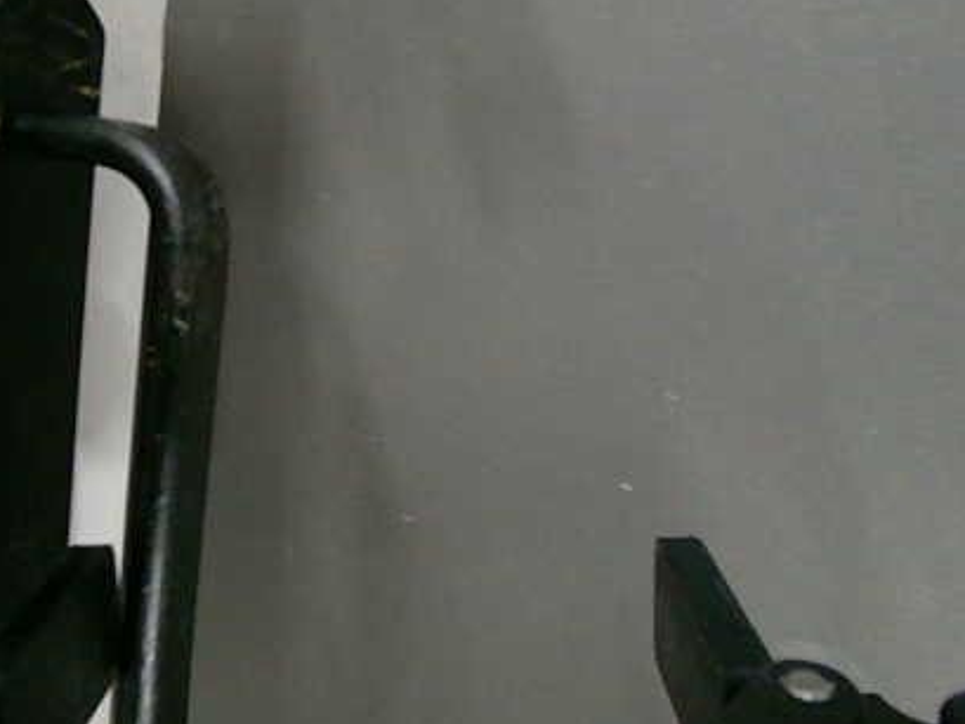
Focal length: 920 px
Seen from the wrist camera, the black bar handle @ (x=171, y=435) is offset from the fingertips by 0.03 m left.
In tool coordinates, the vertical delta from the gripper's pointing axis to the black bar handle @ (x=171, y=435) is 0.04 m up.
